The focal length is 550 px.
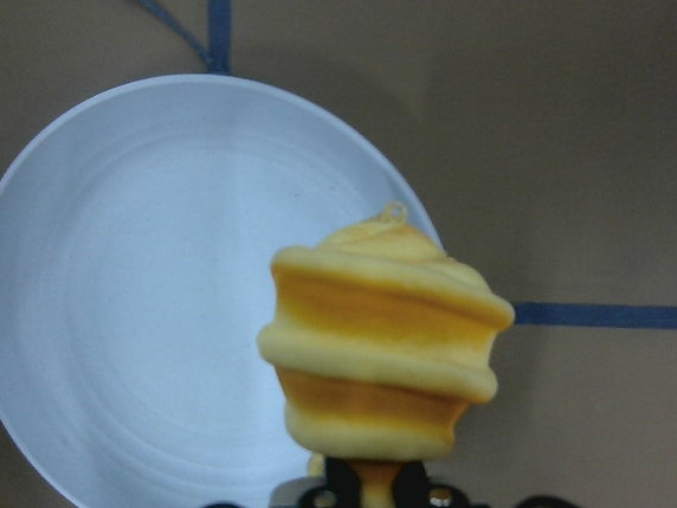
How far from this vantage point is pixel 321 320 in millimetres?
126

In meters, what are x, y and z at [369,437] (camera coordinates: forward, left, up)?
(0.122, -0.007, -0.041)

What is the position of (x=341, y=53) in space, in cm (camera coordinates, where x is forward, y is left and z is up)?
(22.8, -0.1, 8.3)

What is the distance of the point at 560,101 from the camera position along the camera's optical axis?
225 millimetres

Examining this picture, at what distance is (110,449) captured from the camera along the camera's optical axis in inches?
9.91

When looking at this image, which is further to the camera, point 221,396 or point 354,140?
point 221,396

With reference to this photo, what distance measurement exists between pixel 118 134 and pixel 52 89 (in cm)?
4.4

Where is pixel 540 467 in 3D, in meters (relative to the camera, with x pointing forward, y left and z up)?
(0.250, -0.091, -0.096)

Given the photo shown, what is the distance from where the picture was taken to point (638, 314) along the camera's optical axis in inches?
9.32

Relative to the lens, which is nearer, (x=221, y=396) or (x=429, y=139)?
(x=429, y=139)

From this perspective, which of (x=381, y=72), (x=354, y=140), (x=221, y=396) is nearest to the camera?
(x=354, y=140)

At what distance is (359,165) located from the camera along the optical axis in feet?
0.695

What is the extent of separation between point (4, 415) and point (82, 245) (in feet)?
0.260

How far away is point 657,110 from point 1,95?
0.912 feet

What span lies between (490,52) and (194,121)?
0.404ft

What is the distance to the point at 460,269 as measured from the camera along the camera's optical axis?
0.473ft

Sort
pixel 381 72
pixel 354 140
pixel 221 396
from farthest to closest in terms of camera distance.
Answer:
1. pixel 221 396
2. pixel 381 72
3. pixel 354 140

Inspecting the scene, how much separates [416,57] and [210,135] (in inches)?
3.57

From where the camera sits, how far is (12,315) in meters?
0.236

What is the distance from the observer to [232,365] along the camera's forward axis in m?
0.250

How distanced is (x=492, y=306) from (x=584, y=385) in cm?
13.6

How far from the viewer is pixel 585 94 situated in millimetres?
224
